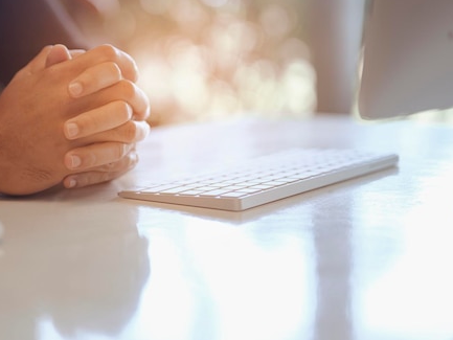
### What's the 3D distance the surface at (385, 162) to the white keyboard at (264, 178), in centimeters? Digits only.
16

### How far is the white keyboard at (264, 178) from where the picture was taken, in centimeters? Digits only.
92

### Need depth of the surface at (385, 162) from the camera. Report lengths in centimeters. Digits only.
102

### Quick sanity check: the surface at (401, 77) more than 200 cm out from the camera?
no

